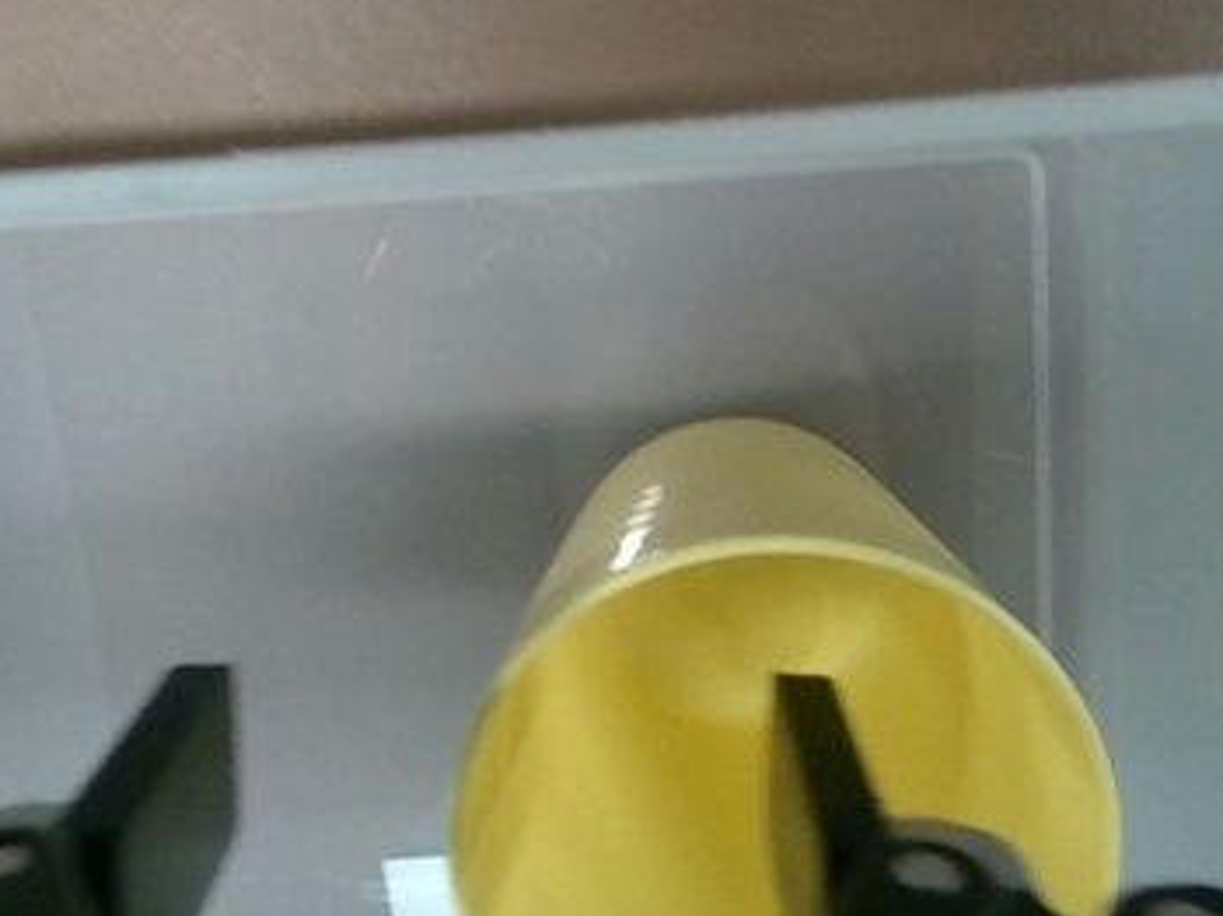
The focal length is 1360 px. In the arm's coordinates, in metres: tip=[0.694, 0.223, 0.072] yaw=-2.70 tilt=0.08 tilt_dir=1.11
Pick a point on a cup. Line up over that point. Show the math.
Cup: at (595, 851)
Going straight down, the gripper lands at: (502, 782)
Gap right in the image ≈ 0.009 m
Gap up in the image ≈ -0.024 m
Image right, in the arm's axes = (cos(yaw), sin(yaw)) = (cos(-2.70), sin(-2.70)) = (-0.904, -0.427)
Image up, in the arm's axes = (-sin(yaw), cos(yaw)) = (0.427, -0.904)
Move = gap right × image right + gap up × image up = 0.009 × (-0.904, -0.427) + (-0.024) × (0.427, -0.904) = (-0.018, 0.018) m
Target = tip + move = (0.694, 0.223) + (-0.018, 0.018) = (0.676, 0.241) m
Length of the move = √((-0.018)² + 0.018²) = 0.025 m
Already lined up (within 0.02 m)? 0.025 ≥ 0.02, so no
